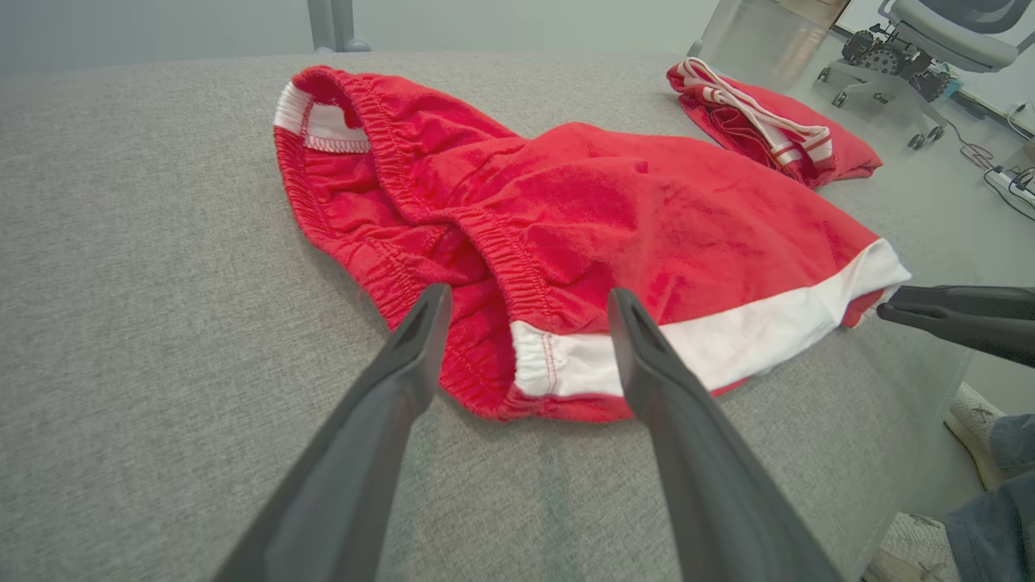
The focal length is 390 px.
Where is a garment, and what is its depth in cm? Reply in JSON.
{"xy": [572, 212], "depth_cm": 16.3}
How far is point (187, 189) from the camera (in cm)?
17.3
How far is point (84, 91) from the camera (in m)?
0.21
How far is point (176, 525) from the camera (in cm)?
10.4
